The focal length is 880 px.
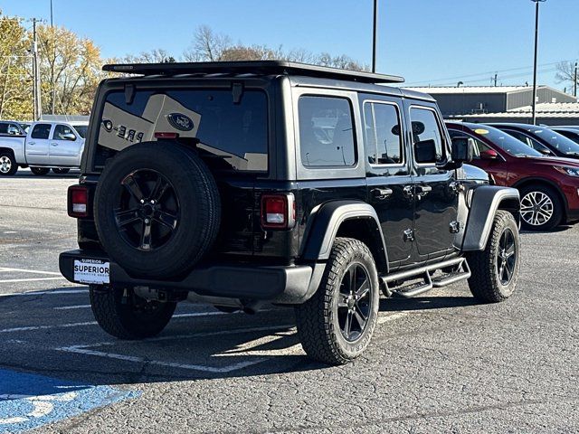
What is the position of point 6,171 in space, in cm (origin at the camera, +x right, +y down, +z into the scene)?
(-930, -150, 2897)

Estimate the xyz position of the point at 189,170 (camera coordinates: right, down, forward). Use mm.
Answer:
(-627, -292, 5520)

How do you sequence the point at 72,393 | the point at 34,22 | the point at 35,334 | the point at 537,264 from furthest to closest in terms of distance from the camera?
the point at 34,22, the point at 537,264, the point at 35,334, the point at 72,393

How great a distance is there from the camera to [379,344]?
6.72 meters

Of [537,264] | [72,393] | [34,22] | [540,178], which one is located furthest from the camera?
[34,22]

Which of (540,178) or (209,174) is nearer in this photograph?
(209,174)

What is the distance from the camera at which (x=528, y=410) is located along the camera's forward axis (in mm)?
5133

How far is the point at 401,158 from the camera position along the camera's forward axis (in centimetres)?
706

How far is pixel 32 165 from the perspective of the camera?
2853 centimetres

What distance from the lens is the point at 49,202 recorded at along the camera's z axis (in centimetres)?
1848

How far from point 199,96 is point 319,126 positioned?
0.85m

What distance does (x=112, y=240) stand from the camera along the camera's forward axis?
5.81 m

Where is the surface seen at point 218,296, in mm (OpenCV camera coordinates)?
(-458, 511, 5680)

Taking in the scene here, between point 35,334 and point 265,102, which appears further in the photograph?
point 35,334

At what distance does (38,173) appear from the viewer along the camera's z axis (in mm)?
29953

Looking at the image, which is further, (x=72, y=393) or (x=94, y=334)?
(x=94, y=334)

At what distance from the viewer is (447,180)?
7.80m

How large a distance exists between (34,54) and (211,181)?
2079 inches

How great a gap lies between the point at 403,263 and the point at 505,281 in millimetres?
2017

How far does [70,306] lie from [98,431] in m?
3.61

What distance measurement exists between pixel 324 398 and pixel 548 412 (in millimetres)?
1312

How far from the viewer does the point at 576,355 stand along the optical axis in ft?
21.1

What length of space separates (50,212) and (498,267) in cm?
1034
